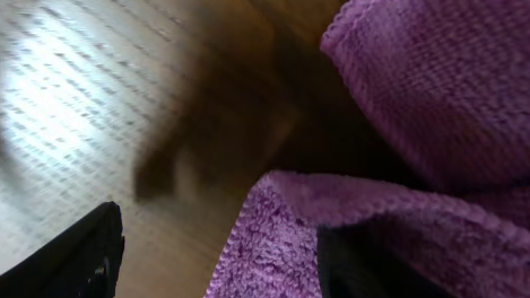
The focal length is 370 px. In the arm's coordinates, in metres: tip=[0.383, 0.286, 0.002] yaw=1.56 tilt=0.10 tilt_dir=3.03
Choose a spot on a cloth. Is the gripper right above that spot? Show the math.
Cloth: at (453, 41)
Going straight down, the gripper lands at: (217, 203)
Offset right in the image: about 0.051 m
Offset up in the image: about 0.050 m
Image right, in the arm's axes = (cos(yaw), sin(yaw)) = (cos(1.56), sin(1.56)) = (0.011, 1.000)
Image up, in the arm's axes = (-sin(yaw), cos(yaw)) = (-1.000, 0.011)
Move = offset right * image right + offset up * image up = 0.051 * (0.011, 1.000) + 0.050 * (-1.000, 0.011) = (-0.049, 0.052) m
New position = tip + move = (0.383, 0.286) + (-0.049, 0.052) = (0.334, 0.338) m
Length of the move = sqrt((-0.049)^2 + 0.052^2) = 0.071 m
Lined up (within 0.02 m)? 0.071 >= 0.02, so no
